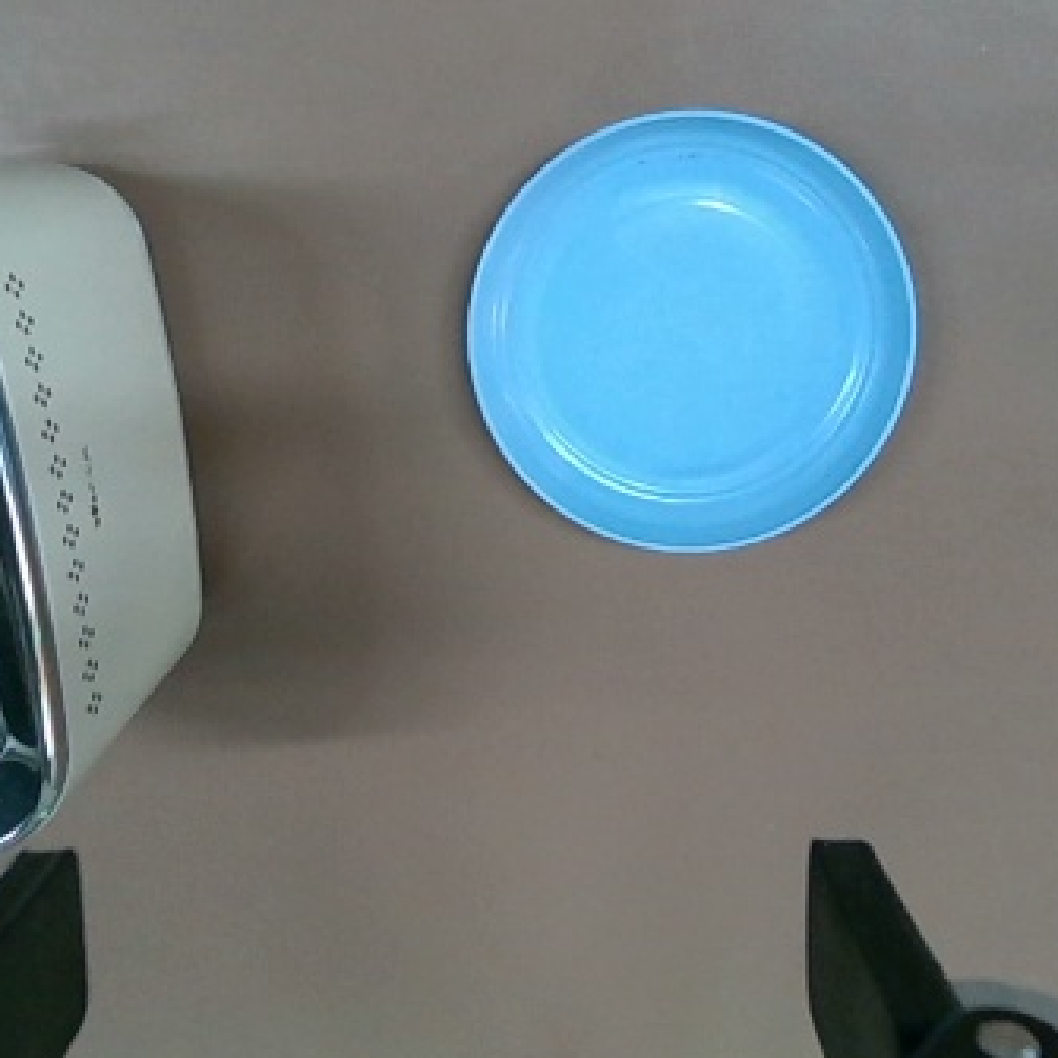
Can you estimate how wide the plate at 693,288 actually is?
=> That'd be about 20.0 cm.
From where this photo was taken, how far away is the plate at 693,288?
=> Roughly 55.6 cm.
